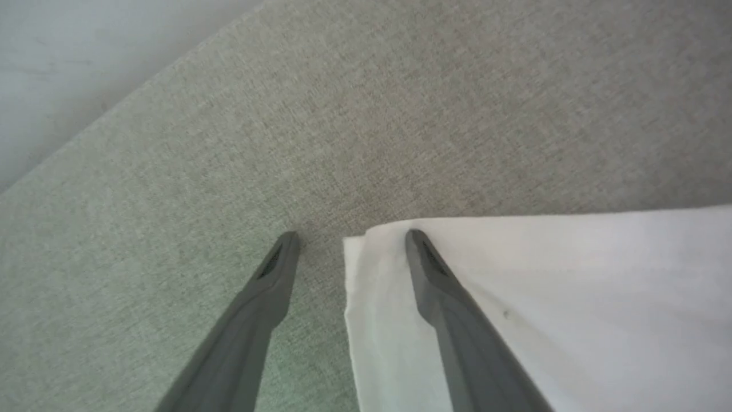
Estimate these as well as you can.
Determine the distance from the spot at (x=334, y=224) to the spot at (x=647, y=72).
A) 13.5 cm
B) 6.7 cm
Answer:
A
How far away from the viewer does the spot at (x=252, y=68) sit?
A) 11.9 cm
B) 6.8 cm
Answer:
A
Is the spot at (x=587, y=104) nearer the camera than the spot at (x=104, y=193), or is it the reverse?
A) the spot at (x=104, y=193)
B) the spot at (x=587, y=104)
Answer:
B
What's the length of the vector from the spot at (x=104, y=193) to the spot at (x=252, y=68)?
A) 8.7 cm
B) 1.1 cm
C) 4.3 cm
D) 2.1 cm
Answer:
A
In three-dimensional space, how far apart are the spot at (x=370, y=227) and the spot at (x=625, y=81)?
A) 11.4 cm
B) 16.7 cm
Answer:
A
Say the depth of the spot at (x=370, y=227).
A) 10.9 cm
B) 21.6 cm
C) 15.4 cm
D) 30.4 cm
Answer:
A
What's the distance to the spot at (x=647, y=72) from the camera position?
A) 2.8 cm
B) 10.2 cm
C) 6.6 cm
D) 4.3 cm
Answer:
B
